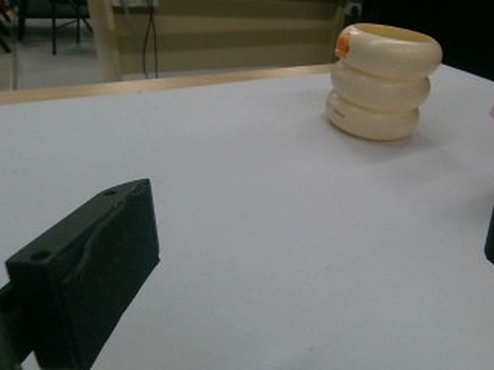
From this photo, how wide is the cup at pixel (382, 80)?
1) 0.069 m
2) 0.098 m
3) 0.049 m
2)

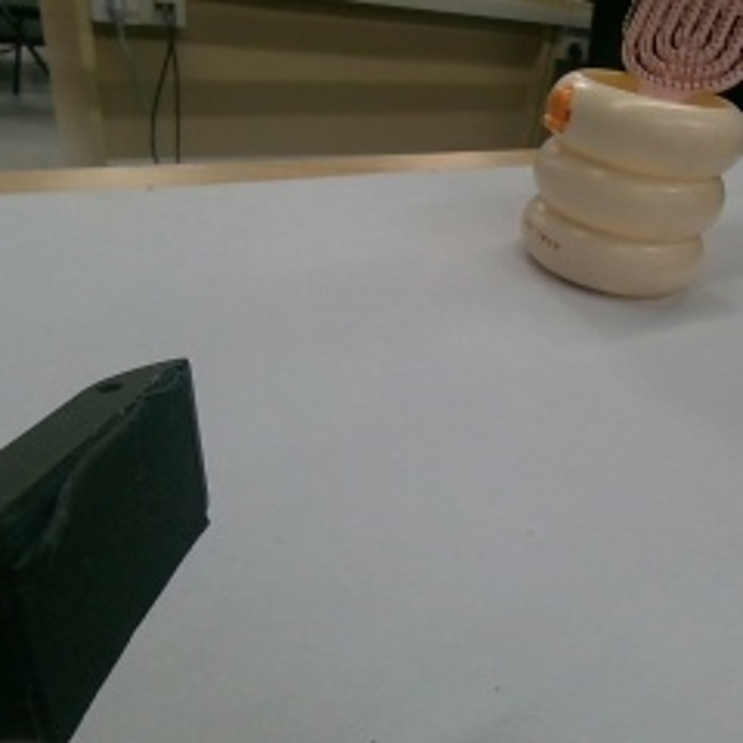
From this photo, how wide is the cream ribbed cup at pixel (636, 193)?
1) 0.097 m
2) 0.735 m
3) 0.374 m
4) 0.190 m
1)

